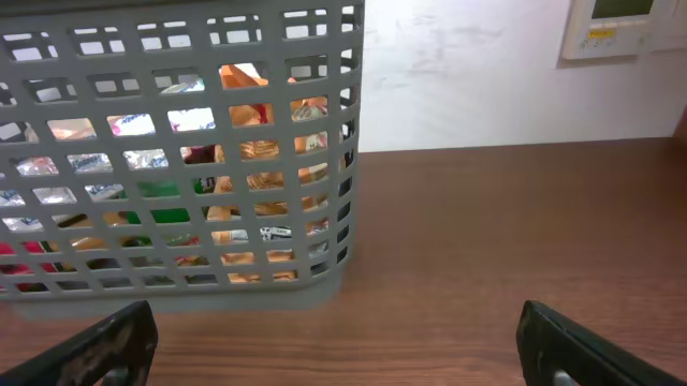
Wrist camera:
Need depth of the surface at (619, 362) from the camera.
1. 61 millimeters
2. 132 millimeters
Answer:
1.
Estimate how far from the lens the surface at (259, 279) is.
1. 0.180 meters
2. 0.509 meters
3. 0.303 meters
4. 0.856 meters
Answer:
3.
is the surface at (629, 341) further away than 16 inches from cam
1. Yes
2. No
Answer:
2.
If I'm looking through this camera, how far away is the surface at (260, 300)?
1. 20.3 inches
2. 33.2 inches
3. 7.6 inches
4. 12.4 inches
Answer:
4.
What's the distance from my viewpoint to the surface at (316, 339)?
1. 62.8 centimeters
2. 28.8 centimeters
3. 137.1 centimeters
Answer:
2.
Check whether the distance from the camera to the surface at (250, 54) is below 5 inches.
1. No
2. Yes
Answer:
1.
